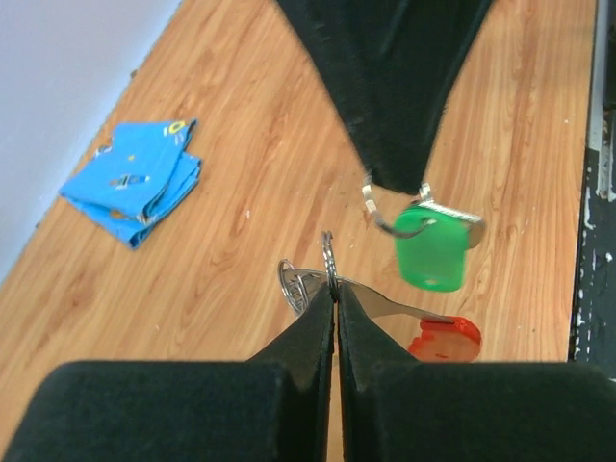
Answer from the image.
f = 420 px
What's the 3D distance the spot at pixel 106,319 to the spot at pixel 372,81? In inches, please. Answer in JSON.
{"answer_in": 20.1}
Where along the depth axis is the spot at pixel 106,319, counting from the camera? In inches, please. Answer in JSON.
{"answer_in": 20.3}
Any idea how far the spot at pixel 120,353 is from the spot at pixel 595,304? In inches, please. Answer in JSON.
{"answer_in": 19.2}
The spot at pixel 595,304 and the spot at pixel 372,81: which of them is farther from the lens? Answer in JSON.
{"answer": "spot at pixel 595,304"}
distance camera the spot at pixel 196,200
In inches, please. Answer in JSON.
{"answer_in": 21.9}
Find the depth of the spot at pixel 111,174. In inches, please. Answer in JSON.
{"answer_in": 23.9}
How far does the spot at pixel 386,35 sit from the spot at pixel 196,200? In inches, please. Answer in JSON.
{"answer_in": 19.2}
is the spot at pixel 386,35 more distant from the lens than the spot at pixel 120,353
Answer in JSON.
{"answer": false}
